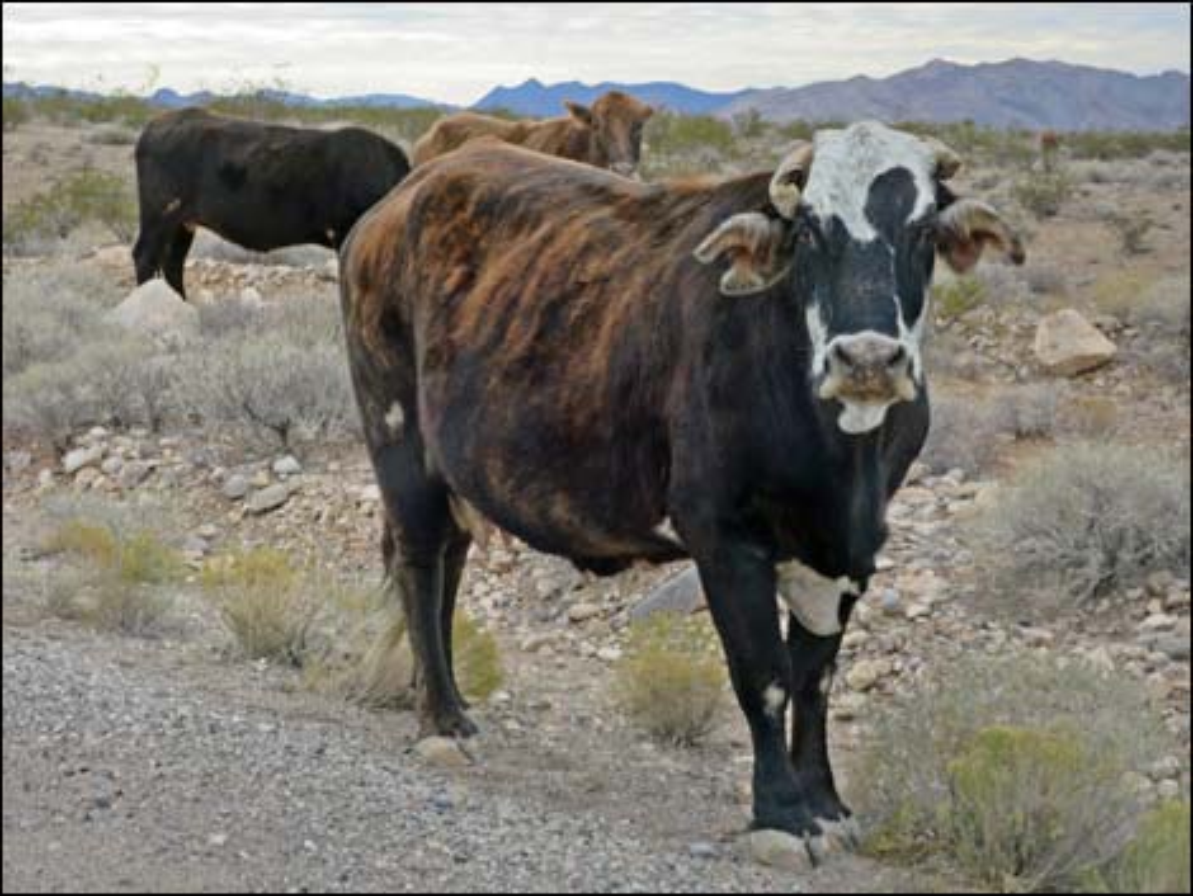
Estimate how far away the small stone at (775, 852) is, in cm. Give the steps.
Endpoints: (746, 845), (810, 853)
Actual size ≈ 21.3 cm
Size in pixels = sqrt((810 - 746)^2 + (853 - 845)^2) = 64 px
Focal length ≈ 1830 px
Depth = focal length * actual size / size in pixels = 1830 * 21.3 / 64 = 609.0 cm
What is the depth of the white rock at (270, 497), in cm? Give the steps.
Endpoints: (244, 510), (290, 489)
Actual size ≈ 34.8 cm
Size in pixels = sqrt((290 - 244)^2 + (510 - 489)^2) = 51 px
Depth = focal length * actual size / size in pixels = 1830 * 34.8 / 51 = 1248.7 cm
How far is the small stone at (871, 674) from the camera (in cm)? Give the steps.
Endpoints: (848, 688), (887, 658)
Actual size ≈ 24.9 cm
Size in pixels = sqrt((887 - 848)^2 + (688 - 658)^2) = 49 px
Depth = focal length * actual size / size in pixels = 1830 * 24.9 / 49 = 929.9 cm
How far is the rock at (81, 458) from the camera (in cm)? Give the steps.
Endpoints: (61, 467), (105, 448)
Actual size ≈ 32.0 cm
Size in pixels = sqrt((105 - 61)^2 + (467 - 448)^2) = 48 px
Depth = focal length * actual size / size in pixels = 1830 * 32.0 / 48 = 1220.0 cm
